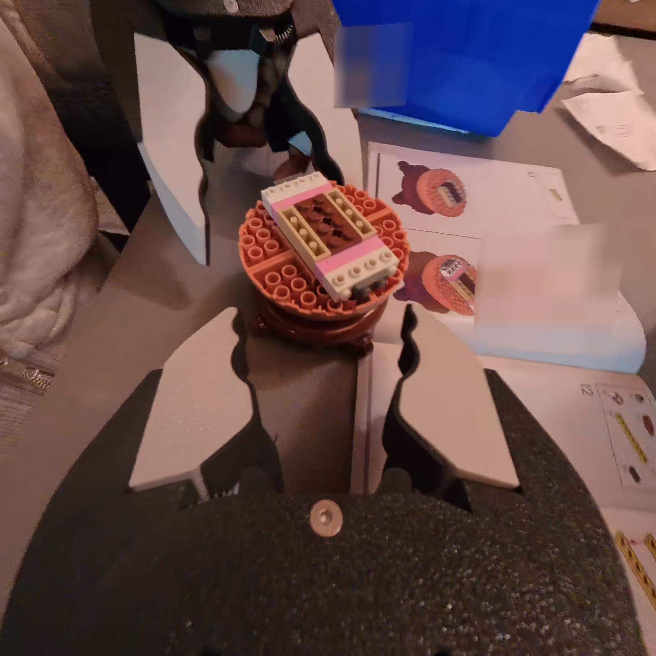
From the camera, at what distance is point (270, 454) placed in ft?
0.454

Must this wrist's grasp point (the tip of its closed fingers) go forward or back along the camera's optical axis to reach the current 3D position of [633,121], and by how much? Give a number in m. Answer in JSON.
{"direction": "forward", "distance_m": 0.143}

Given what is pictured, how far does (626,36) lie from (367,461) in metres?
0.687

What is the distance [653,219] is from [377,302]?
29.6 centimetres

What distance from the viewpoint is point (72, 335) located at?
0.156m

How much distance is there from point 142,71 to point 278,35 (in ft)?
0.222

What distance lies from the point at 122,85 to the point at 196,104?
2.8 centimetres

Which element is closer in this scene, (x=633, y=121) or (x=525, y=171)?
(x=525, y=171)

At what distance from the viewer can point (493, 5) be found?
0.606ft

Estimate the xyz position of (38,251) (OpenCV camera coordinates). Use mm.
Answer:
(-149, -39, 142)

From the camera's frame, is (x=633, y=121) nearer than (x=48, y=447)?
No

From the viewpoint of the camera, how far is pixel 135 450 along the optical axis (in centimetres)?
6.4

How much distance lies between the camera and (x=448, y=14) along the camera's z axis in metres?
0.194

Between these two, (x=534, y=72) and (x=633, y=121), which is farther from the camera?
(x=633, y=121)

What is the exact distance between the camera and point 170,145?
0.124 meters

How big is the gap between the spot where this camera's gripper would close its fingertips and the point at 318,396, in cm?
4.9

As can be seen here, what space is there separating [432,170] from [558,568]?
0.883 ft

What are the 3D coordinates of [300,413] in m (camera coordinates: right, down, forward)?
(-0.015, 0.046, 0.148)

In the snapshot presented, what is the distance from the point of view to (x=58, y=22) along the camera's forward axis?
0.622 feet

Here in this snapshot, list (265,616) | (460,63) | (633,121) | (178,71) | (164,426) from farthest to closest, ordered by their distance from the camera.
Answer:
(633,121)
(460,63)
(178,71)
(164,426)
(265,616)

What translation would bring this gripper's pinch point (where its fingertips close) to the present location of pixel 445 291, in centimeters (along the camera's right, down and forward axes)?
(8.2, -1.5, 4.5)

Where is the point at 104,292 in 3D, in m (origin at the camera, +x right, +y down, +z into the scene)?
(-0.137, -0.022, 0.169)

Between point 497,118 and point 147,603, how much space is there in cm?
34.7

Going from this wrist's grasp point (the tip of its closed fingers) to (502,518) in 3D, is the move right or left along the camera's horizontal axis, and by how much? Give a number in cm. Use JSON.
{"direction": "right", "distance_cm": 3.5}

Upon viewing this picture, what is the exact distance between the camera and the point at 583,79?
0.313m

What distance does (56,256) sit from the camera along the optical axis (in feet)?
0.490

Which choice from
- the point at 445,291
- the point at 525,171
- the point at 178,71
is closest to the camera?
the point at 178,71
